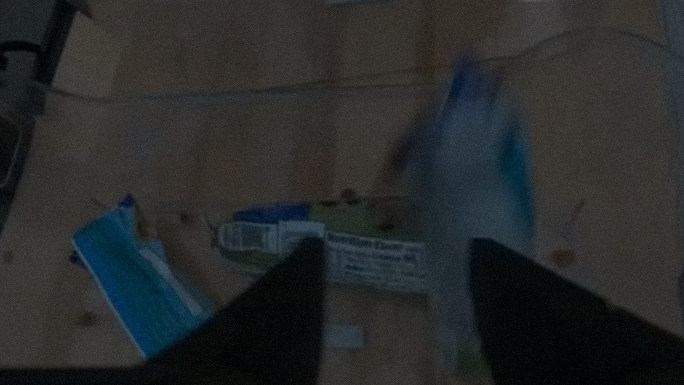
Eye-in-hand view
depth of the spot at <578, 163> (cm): 23
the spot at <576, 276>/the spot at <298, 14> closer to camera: spot at <576, 276>
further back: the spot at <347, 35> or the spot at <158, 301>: spot at <347, 35>
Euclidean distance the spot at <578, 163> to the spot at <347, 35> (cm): 13
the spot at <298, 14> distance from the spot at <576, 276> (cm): 20
